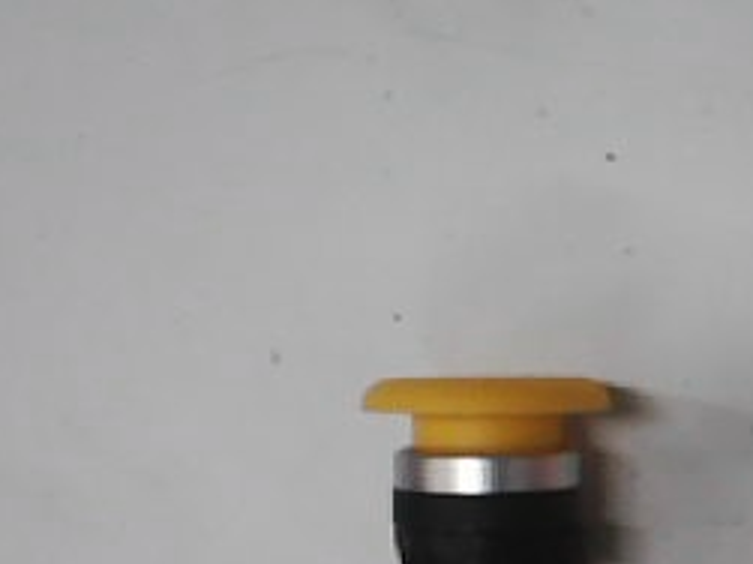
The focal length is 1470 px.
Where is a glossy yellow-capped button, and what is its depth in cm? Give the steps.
Location: (463, 415)
Opposite edges: (487, 379), (487, 454)
Apparent size = 454 - 379 = 75 px
Physical size ≈ 1.2 cm
Depth = focal length * physical size / apparent size = 1470 * 1.2 / 75 = 23.5 cm
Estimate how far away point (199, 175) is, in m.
0.26
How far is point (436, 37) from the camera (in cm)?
25.4
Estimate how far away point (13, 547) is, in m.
0.26
